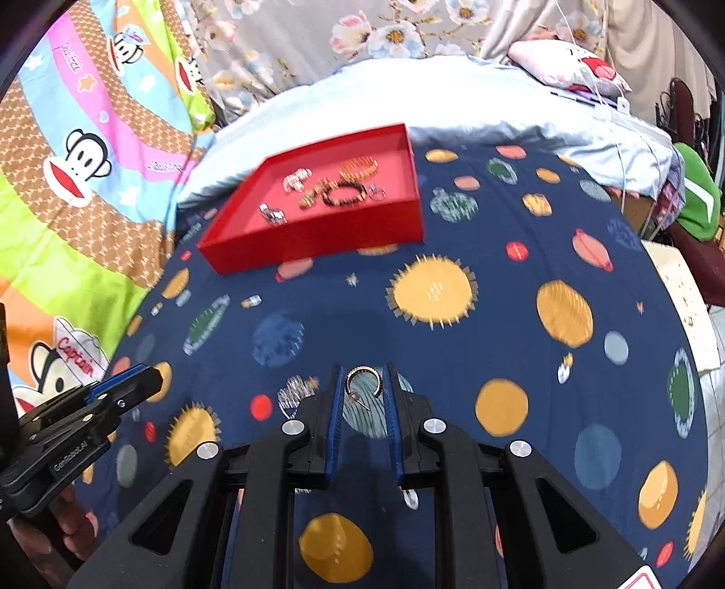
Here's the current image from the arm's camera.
Relative to the camera, point x=374, y=141 is deeper than point x=437, y=210 by 4.2 in.
Looking through the camera, point x=228, y=415 is about 7.6 in away.
Along the camera's viewing axis, point x=373, y=161 is 14.9 in out.
Measured from the camera, the farther of point x=449, y=180 and point x=366, y=524 is point x=449, y=180.
The distance of point x=133, y=203 from point x=449, y=180 is about 25.4 in.
